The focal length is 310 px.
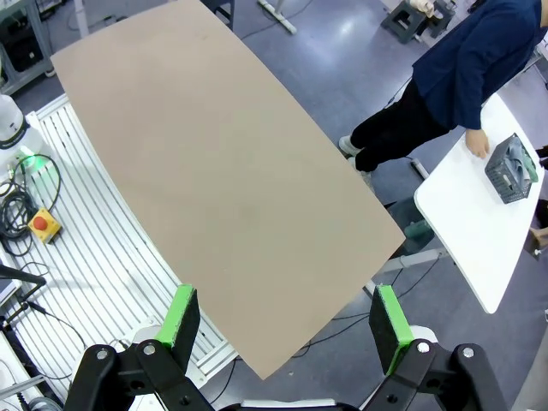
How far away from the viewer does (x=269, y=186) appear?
2.743 feet

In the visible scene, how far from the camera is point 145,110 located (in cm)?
80.1

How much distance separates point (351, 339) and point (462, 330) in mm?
1003

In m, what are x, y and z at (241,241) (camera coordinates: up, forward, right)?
(-0.076, 0.771, -0.083)

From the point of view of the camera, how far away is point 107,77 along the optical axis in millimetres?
797

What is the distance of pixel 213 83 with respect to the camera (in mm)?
886

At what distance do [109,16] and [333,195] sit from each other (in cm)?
229.9

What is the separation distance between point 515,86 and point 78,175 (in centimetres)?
512.0

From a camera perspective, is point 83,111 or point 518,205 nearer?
point 83,111

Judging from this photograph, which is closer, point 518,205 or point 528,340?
point 518,205

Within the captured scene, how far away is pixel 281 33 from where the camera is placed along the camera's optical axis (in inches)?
88.85

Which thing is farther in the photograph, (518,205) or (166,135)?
(518,205)

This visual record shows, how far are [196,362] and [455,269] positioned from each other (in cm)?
202.1

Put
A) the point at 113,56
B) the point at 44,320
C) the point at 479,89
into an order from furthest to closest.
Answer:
the point at 479,89 > the point at 113,56 > the point at 44,320

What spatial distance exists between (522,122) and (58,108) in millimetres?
4618

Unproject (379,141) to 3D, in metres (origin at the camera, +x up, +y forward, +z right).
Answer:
(0.372, 1.567, 0.558)

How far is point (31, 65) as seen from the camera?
4.726 ft

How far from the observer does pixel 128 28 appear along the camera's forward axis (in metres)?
0.867

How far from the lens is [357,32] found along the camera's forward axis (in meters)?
2.553

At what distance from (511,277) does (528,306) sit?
457 millimetres

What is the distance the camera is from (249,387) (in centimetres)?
146.1

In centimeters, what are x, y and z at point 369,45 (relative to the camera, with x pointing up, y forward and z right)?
(155.4, 253.7, 88.5)

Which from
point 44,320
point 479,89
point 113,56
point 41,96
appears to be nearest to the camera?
point 44,320
